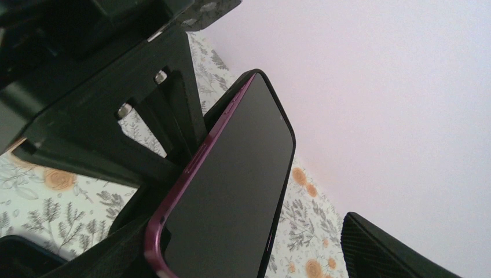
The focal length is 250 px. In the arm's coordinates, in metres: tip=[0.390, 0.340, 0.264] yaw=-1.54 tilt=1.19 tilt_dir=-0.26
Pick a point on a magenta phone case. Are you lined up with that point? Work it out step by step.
Magenta phone case: pixel (154, 256)
Going straight down, the gripper lands at: (227, 240)
Offset right in the image ≈ -0.031 m
Offset up in the image ≈ -0.013 m
Image right, in the arm's axes = (cos(yaw), sin(yaw)) = (cos(-1.54), sin(-1.54)) = (0.031, -1.000)
Image up, in the arm's axes = (-sin(yaw), cos(yaw)) = (1.000, 0.031)
Move = offset right * image right + offset up * image up = -0.031 * (0.031, -1.000) + (-0.013) * (1.000, 0.031) = (-0.014, 0.031) m
Target = tip + move = (0.390, 0.340) + (-0.014, 0.031) = (0.376, 0.371) m
Length of the move = sqrt((-0.014)^2 + 0.031^2) = 0.034 m
Lined up (within 0.02 m)? 0.034 >= 0.02, so no
